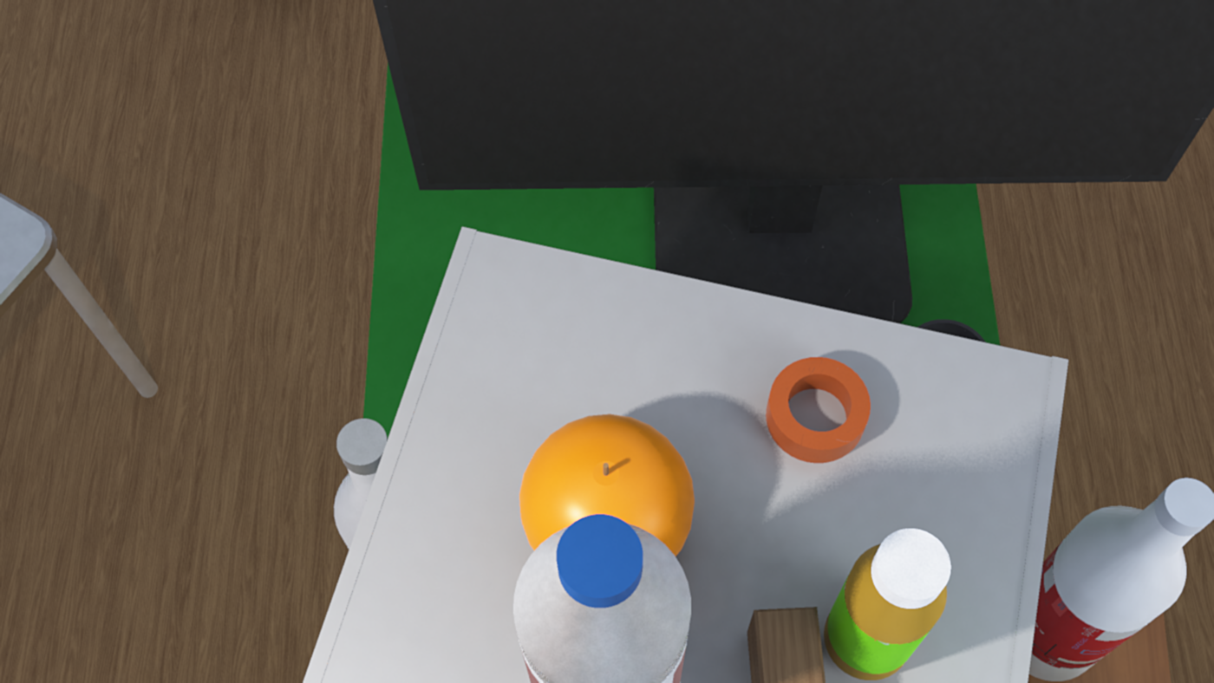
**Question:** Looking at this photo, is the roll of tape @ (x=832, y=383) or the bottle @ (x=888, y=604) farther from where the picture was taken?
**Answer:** The roll of tape

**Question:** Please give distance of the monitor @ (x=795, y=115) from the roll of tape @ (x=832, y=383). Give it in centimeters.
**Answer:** 38.5 cm

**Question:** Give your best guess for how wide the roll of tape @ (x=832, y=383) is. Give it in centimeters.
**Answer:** 5.0 cm

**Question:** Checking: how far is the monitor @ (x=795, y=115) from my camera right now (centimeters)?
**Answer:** 105.7 cm

